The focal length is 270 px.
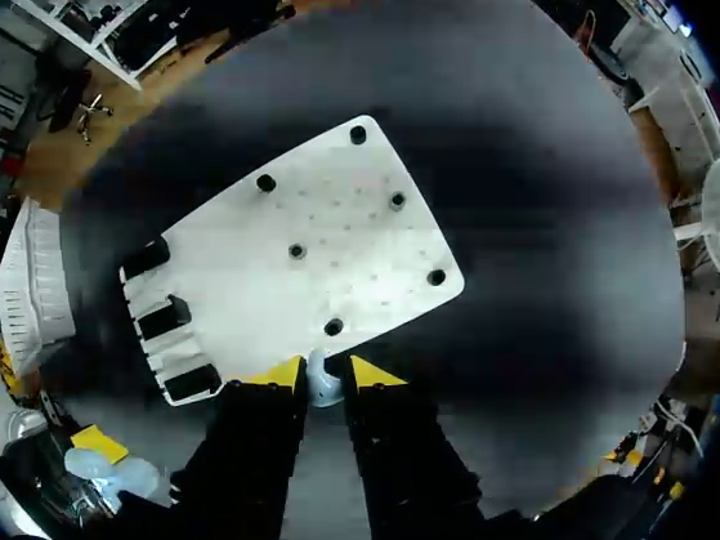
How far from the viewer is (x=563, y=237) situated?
0.631 ft

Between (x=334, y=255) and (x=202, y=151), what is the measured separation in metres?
0.166

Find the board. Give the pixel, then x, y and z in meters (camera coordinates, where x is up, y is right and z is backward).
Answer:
(298, 244), at (0.019, -0.046, -0.198)

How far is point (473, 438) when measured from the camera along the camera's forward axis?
0.193 metres

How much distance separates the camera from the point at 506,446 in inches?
7.49

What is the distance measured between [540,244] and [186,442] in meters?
0.396

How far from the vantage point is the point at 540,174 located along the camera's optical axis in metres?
0.194

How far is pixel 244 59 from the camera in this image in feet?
0.701

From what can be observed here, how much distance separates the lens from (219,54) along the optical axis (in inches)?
37.53

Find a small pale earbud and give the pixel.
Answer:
(320,384)

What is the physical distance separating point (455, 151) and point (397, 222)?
0.080 metres

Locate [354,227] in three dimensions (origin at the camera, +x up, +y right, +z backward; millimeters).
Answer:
(31, -4, -197)

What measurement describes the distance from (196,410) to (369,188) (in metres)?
0.258

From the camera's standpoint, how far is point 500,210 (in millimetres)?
196

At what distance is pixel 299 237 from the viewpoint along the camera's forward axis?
19.8 centimetres

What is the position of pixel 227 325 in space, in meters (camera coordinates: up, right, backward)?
(-0.046, -0.107, -0.200)
